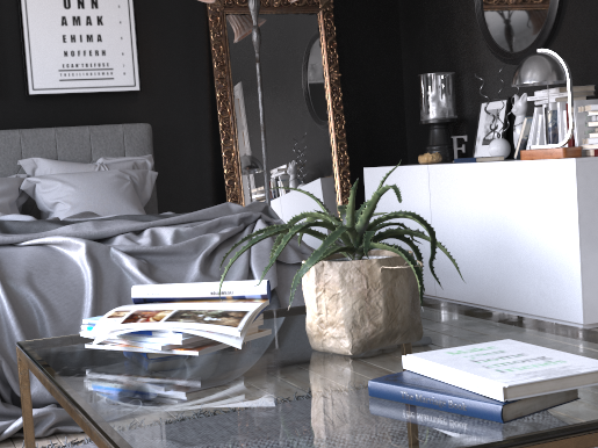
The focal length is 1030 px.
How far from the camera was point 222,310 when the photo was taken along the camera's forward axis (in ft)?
7.14

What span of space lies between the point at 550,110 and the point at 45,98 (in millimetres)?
3379

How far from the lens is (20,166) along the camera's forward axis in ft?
22.3

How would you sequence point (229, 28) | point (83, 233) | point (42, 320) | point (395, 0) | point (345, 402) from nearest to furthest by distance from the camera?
point (345, 402)
point (42, 320)
point (83, 233)
point (229, 28)
point (395, 0)

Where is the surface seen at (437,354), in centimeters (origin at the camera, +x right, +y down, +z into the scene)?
(24, 22, 176)

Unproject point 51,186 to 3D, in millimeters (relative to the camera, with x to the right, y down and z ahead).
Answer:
(-1547, -236, 6446)

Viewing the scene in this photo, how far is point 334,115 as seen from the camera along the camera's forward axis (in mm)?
7707

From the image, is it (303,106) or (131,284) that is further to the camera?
(303,106)

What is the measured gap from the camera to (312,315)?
2.13 m

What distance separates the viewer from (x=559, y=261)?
210 inches

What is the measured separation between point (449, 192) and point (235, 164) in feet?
5.88

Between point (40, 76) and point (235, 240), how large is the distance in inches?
111

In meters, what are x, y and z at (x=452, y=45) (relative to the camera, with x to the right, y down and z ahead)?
(1.09, -1.27, 7.35)

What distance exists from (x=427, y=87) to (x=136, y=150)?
2061mm

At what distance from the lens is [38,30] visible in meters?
6.93

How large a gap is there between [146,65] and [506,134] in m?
2.54

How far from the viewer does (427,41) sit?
7.66m

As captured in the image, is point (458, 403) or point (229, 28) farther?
point (229, 28)

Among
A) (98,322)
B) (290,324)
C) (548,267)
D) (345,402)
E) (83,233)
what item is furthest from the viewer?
(548,267)

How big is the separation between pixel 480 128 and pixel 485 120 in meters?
0.08

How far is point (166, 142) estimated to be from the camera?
7.34m

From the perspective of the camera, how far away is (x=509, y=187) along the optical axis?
224 inches

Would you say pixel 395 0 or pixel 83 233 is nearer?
pixel 83 233
